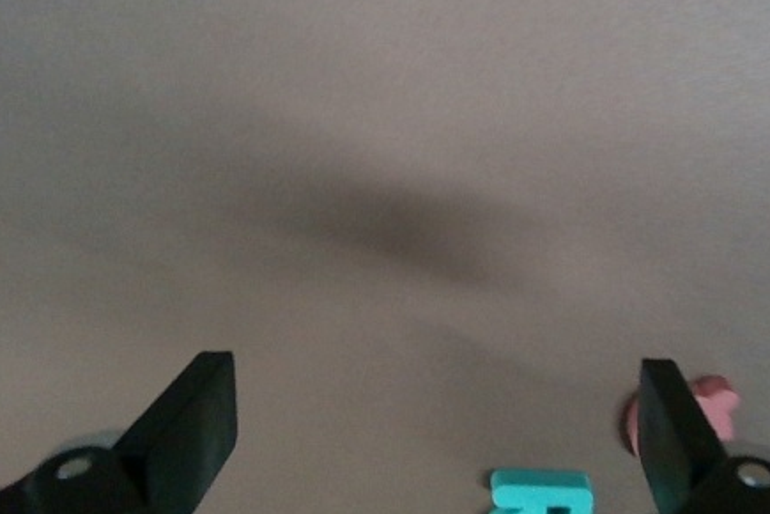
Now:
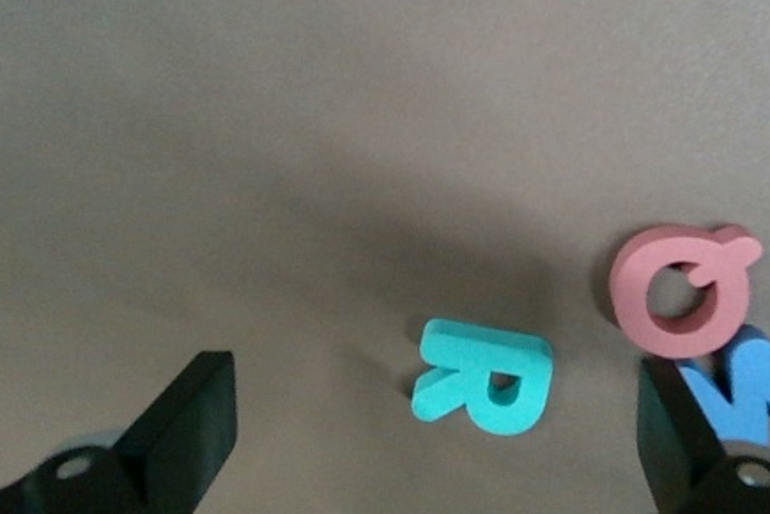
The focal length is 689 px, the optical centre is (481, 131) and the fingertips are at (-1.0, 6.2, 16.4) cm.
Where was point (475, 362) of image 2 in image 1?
[534, 501]
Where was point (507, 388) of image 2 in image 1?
out of view
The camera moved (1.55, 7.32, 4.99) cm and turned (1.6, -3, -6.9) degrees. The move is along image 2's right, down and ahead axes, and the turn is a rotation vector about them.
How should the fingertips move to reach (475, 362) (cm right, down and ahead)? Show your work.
In image 1: (534, 501)
Lens distortion: small
With the camera's turn undone = (534, 501) rotated by (-1.6, 3, 6.9) degrees = (524, 534)
Shift in y = 534 - 362 = 172 px
Pixels from centre = 534 - 131 = 403 px
Depth = (focal length · move down - pixels from centre · move ahead) / shift = (689 · 7.32 - 403 · 4.99) / 172 = (5043.48 - 2010.97) / 172 = 3032.51 / 172 = 17.6 cm
Right of the camera = (x - centre x) · depth / focal length = (475 - 481) · 17.6 / 689 = -0.2 cm
Down from the camera = (y - centre y) · depth / focal length = (362 - 131) · 17.6 / 689 = 5.9 cm
From the fingertips = (right, down, depth) - fingertips = (-0.2, 5.9, 17.6) - (-1.0, 6.2, 16.4) = (0.8, -0.3, 1.2) cm
Between the fingers? maybe
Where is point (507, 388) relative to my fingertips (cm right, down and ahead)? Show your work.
In image 1: out of view, so can't triangulate
Depth ≈ 18.1 cm
Right of the camera = (x - centre x) · depth / focal length = (507 - 481) · 18.1 / 689 = 0.7 cm
Down from the camera = (y - centre y) · depth / focal length = (388 - 131) · 18.1 / 689 = 6.8 cm
From the fingertips = (right, down, depth) - fingertips = (0.7, 6.8, 18.1) - (-1.0, 6.2, 16.4) = (1.7, 0.6, 1.7) cm
Between the fingers? no
